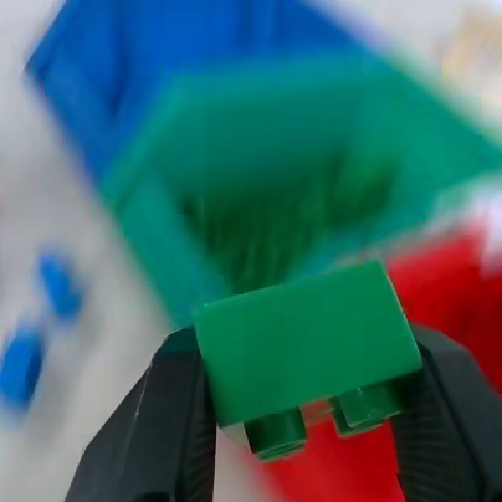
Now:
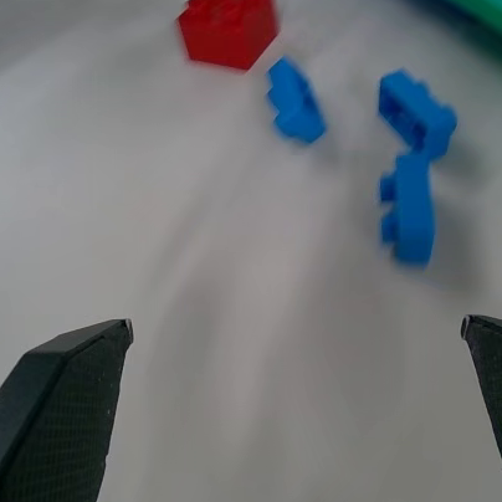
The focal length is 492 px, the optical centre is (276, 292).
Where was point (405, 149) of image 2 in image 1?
[49, 309]
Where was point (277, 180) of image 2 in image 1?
out of view
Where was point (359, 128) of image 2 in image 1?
[20, 284]
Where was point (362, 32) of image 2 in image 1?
[59, 197]
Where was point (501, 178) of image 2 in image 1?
[110, 342]
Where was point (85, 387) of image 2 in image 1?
on the gripper
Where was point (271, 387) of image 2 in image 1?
out of view
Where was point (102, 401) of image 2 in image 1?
on the gripper
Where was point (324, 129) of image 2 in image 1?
out of view
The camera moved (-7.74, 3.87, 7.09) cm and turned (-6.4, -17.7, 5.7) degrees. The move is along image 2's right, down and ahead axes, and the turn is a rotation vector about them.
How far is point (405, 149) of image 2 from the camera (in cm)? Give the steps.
In image 1: (49, 309)
Lens distortion: small
With the camera's turn undone = (49, 309) rotated by (6.4, 17.7, -5.7) degrees = (215, 268)
Shift in x = 215 - 405 = -190 px
Pixels from centre = 215 - 276 = -61 px
Depth = (focal length * move right - pixels from centre * move ahead) / shift = (492 * (-7.74) - (-61) * 7.09) / (-190) = (-3808.08 - (-432.49)) / (-190) = -3375.59 / (-190) = 17.8 cm
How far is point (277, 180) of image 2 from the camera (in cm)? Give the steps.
In image 1: out of view, so can't triangulate
Depth ~ 17.4 cm
